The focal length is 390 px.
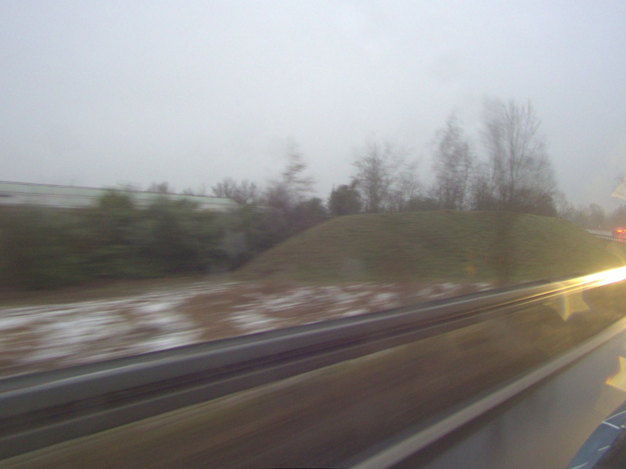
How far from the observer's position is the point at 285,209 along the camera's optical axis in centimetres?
3121

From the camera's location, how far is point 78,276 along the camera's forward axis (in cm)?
1906

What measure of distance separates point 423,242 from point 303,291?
1048 centimetres

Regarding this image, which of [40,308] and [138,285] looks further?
[138,285]

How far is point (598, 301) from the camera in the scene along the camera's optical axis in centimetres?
922

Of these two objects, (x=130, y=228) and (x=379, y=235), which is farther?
(x=379, y=235)

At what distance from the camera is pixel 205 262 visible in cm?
2336

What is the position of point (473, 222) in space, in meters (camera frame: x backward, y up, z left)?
(-26.42, 0.76, -10.81)

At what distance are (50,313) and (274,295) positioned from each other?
24.4 feet

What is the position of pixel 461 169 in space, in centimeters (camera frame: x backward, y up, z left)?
(-4249, 681, -1604)

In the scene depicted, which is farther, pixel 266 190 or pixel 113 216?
pixel 266 190

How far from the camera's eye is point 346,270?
2124 centimetres

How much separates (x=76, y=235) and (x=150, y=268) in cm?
405

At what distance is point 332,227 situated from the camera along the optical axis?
82.3 ft

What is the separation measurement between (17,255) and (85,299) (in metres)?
3.82

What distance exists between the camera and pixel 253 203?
1156 inches

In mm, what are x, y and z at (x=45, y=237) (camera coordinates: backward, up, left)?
(-16529, -137, 11568)

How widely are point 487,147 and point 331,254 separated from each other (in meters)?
11.4

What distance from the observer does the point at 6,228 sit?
15803 mm

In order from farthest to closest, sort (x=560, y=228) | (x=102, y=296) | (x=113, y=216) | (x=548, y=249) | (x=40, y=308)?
(x=560, y=228) > (x=548, y=249) > (x=113, y=216) > (x=102, y=296) > (x=40, y=308)

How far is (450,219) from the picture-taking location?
83.0 ft

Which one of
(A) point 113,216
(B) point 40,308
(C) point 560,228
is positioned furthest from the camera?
(C) point 560,228

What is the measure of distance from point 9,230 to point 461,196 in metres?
32.3
